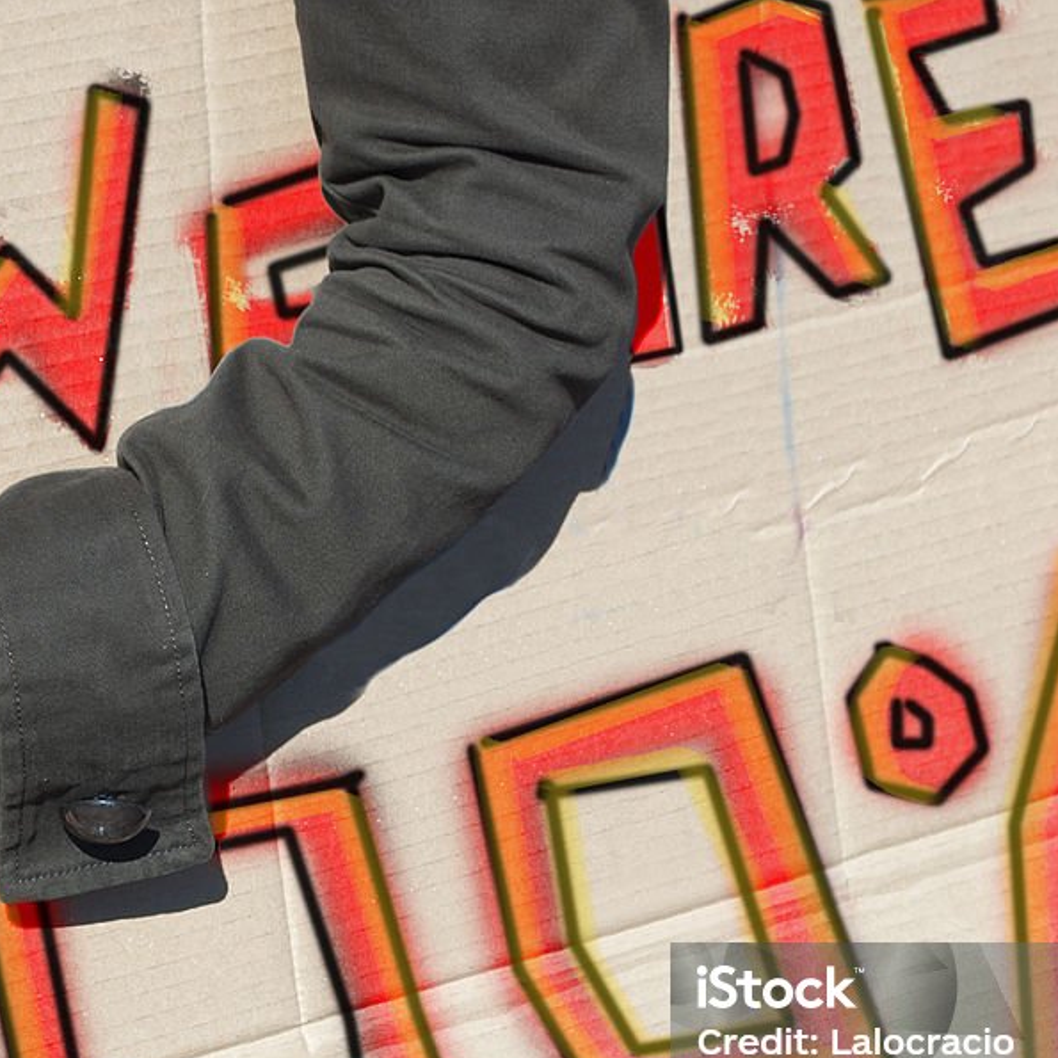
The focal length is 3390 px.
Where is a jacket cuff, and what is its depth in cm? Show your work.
Position in the image: (57, 694)
Edge pixels: (43, 475), (72, 893)
Apparent size = √((72 - 43)² + (893 - 475)²) = 419 px
Physical size ≈ 13.0 cm
Distance = focal length × physical size / apparent size = 3390 × 13.0 / 419 = 105.2 cm
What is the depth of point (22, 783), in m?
1.058
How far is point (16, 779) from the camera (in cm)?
105.6
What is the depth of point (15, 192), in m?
1.110
